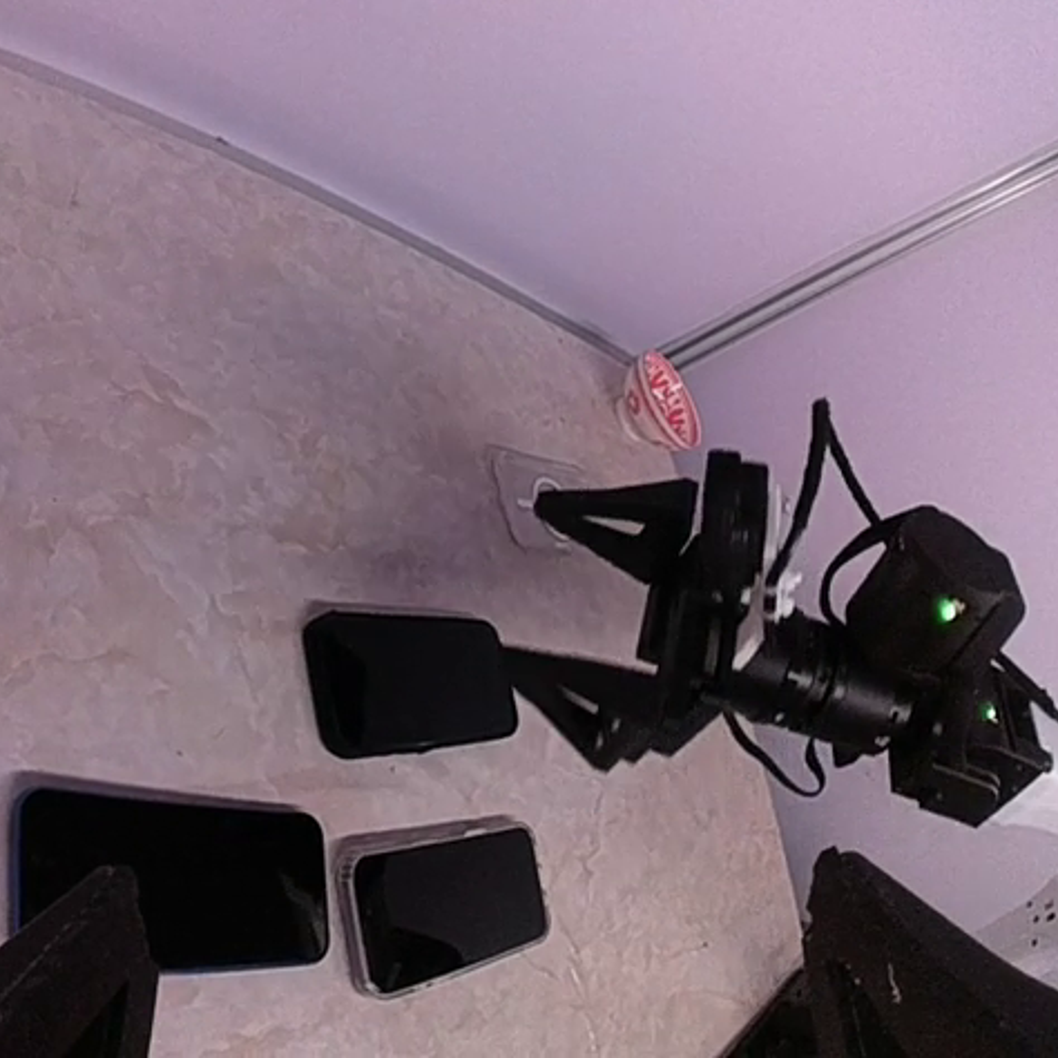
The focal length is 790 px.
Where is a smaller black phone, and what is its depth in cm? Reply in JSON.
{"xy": [402, 684], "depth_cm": 41.8}
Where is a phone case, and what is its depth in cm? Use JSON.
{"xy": [358, 847], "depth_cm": 36.3}
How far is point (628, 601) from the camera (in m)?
0.68
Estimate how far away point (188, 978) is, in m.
0.27
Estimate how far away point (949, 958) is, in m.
0.06
